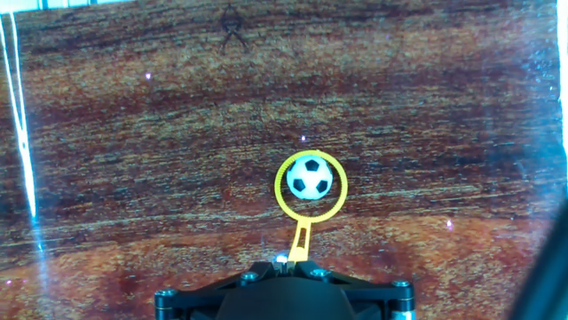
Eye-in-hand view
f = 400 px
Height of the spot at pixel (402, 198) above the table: 0.000 m
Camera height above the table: 0.323 m
